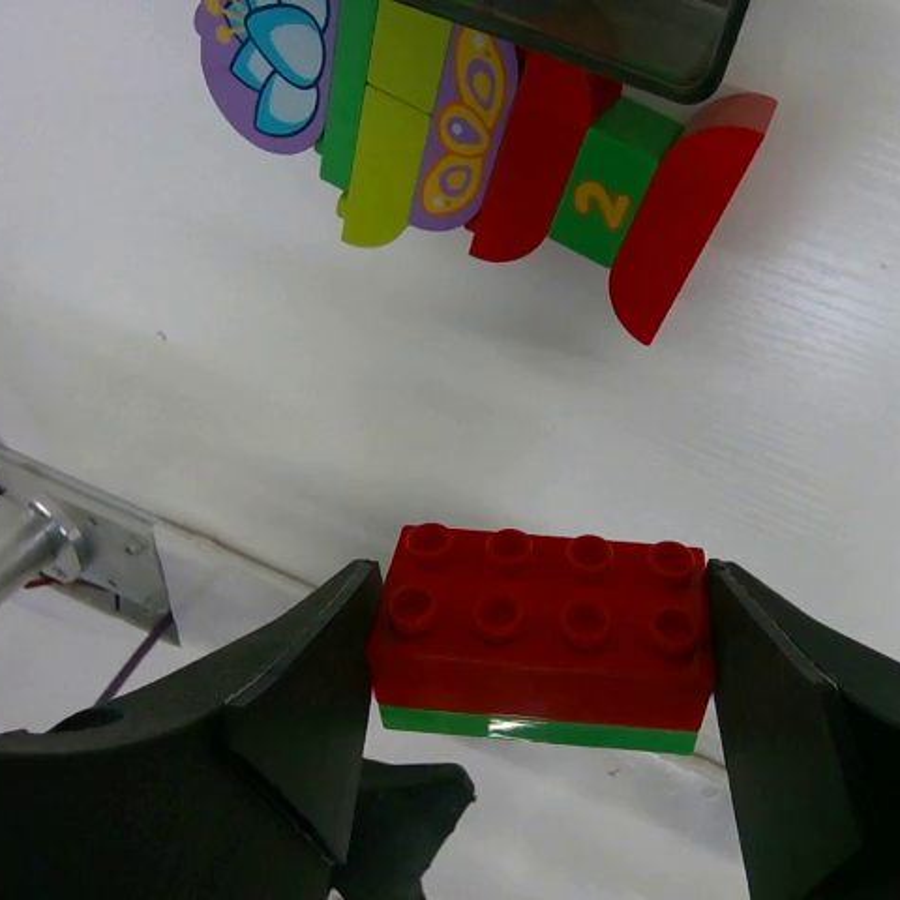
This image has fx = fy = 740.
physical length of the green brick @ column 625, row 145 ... 39 millimeters
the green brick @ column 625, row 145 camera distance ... 175 millimeters
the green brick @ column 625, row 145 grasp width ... 18 millimeters
